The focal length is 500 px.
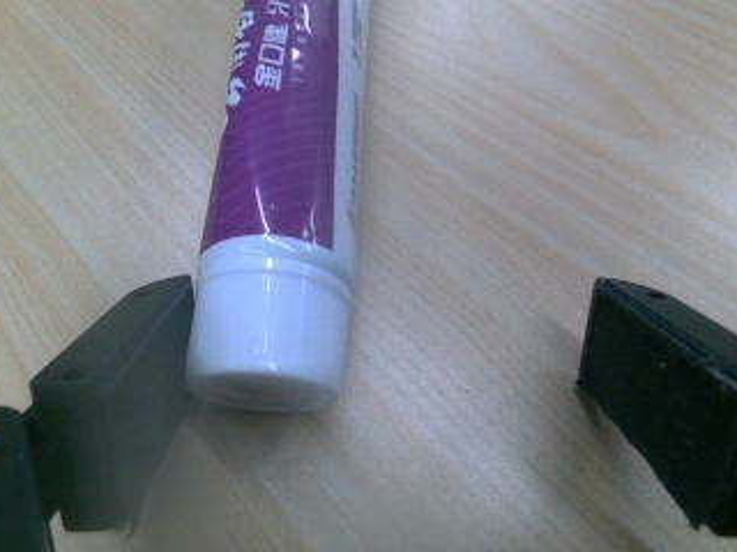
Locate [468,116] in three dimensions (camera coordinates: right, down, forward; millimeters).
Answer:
(28, -45, 142)

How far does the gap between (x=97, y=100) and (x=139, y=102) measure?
0.012m

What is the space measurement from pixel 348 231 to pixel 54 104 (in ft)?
0.345

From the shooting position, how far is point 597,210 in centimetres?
12.9

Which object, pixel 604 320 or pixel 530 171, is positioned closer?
pixel 604 320

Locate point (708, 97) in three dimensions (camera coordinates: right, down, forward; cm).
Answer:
(9.8, -5.2, 14.9)

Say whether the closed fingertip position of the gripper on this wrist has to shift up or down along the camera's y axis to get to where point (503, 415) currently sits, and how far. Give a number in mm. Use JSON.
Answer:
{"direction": "down", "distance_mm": 20}

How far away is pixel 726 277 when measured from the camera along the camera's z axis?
12.1 cm

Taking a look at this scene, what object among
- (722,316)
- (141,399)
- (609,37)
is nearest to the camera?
(141,399)

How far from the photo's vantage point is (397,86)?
0.147m

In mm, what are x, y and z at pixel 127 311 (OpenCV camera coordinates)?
(-37, 5, 75)

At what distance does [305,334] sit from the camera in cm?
8.2

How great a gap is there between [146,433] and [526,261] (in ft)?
0.296

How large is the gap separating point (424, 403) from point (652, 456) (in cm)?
4.1

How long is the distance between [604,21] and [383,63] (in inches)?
2.93

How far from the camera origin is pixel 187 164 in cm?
13.0

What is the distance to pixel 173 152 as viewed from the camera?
0.132m

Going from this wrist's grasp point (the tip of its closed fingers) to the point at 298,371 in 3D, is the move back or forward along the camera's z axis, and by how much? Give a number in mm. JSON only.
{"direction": "back", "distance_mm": 33}

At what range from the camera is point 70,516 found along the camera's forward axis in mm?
64

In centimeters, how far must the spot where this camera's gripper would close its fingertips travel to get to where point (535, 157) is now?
6.2

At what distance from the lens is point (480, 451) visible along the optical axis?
0.100m

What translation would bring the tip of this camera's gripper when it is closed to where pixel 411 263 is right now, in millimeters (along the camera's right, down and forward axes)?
(7, -12, 7)

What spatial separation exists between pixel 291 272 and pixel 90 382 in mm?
36

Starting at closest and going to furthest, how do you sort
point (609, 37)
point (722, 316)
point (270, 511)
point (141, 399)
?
1. point (141, 399)
2. point (270, 511)
3. point (722, 316)
4. point (609, 37)

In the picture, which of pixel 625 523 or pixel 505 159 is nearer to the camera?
pixel 625 523

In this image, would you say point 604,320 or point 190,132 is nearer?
point 604,320

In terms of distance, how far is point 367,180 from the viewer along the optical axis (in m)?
0.131
